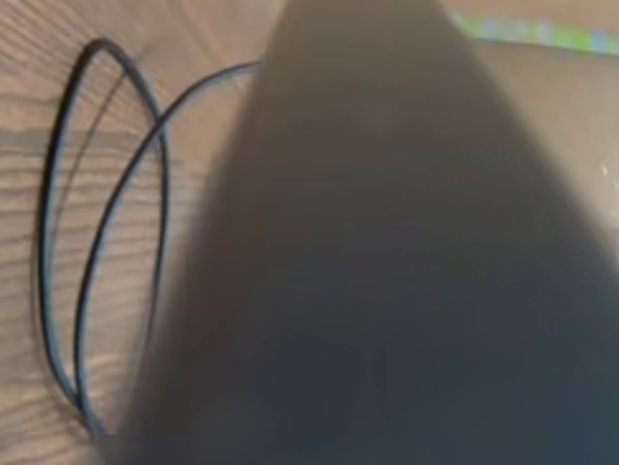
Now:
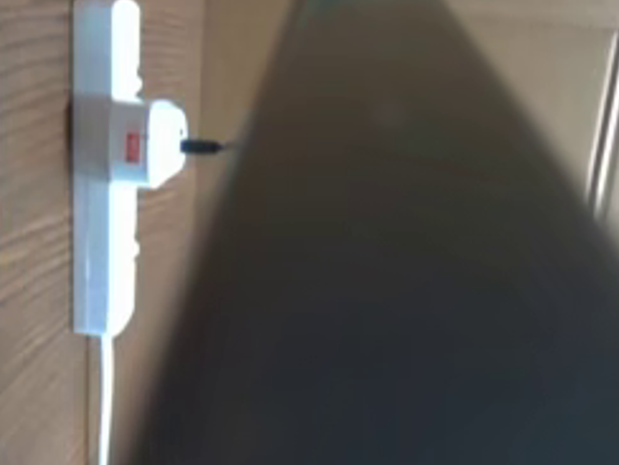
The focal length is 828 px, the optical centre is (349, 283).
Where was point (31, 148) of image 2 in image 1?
[178, 278]
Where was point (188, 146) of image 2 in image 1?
hidden
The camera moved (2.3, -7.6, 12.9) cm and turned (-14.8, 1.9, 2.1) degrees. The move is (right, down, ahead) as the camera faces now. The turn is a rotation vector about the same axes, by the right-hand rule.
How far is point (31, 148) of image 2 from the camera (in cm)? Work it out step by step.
Match in image 1: (178, 278)
Lens distortion: small
Without the rotation = (178, 278) rotated by (14.8, -1.9, -2.1) degrees = (138, 65)
Parallax in x = 138 - 31 = 107 px
Pixels from centre = 138 - 349 = -211 px
Depth = (focal length · move right - pixels from centre · move ahead) / parallax = (828 · 2.3 - (-211) · 12.9) / 107 = (1904.4 - (-2721.9)) / 107 = 4626.3 / 107 = 43.2 cm
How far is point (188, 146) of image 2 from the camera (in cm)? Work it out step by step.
Match in image 1: hidden, so can't triangulate
Estimated depth ≈ 50.3 cm
